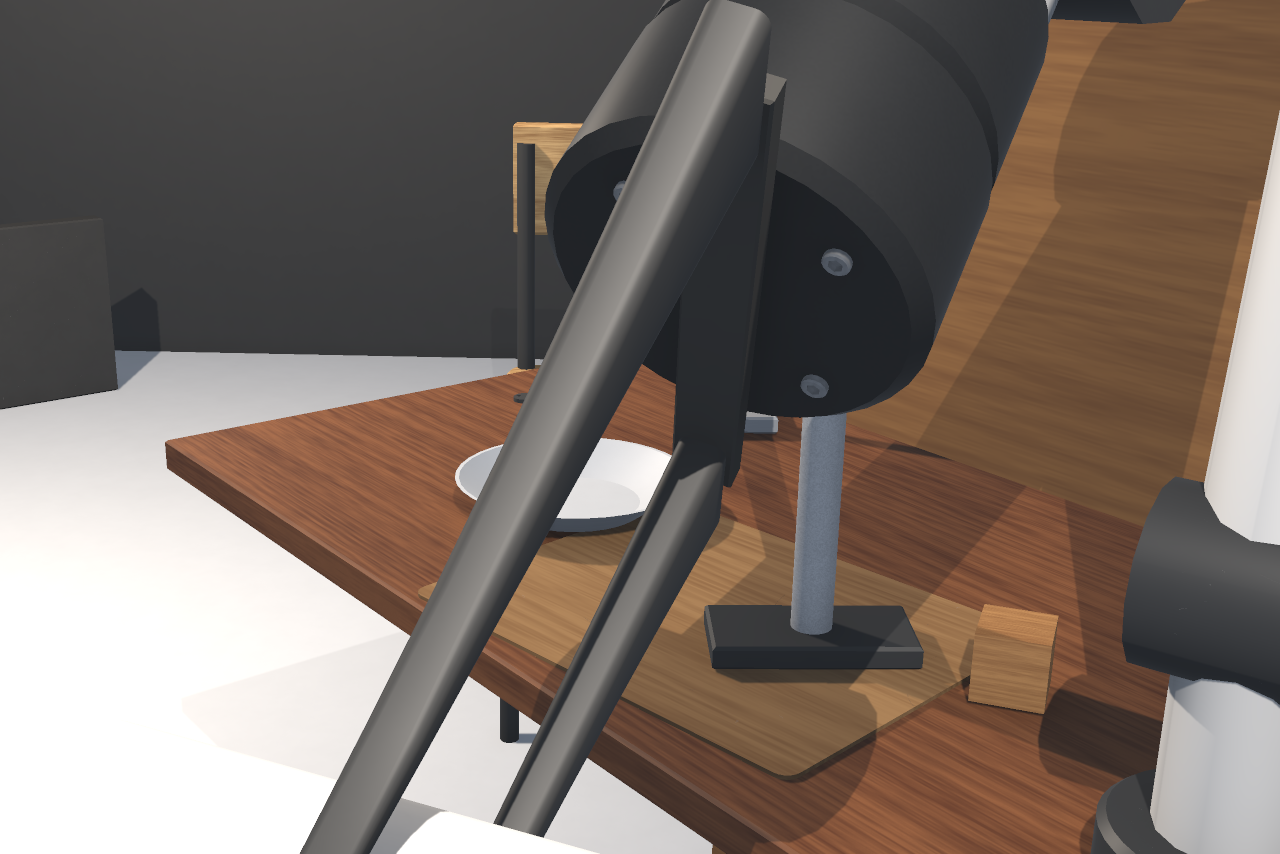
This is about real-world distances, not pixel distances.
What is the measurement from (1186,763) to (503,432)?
29.89 inches

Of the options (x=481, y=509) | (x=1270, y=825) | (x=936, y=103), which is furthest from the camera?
(x=1270, y=825)

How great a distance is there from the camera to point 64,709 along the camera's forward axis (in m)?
2.298

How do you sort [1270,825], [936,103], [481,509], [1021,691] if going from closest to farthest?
[481,509]
[936,103]
[1270,825]
[1021,691]

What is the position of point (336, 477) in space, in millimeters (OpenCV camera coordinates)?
(-241, 40, 1208)

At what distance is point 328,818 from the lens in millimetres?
166

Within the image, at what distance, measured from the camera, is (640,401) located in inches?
55.82

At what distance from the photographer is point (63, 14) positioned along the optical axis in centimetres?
389.9

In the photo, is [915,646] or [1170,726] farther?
[915,646]

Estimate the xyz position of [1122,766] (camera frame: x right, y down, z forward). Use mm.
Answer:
(258, 182, 815)

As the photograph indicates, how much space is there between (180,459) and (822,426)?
622mm

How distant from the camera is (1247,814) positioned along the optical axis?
65.8 centimetres

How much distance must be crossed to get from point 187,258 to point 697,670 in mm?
3485

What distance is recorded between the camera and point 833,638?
3.000ft

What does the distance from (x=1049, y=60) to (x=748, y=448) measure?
0.424 m

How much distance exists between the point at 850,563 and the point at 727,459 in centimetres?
78.9

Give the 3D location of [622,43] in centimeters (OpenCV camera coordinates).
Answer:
(-4.5, -99.0, 392.9)

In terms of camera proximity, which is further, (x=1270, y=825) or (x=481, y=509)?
(x=1270, y=825)

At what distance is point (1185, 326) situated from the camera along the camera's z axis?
1256 mm

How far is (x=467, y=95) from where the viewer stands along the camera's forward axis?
396.8 cm

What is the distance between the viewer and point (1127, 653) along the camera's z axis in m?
0.670

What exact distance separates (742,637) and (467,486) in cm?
29.8
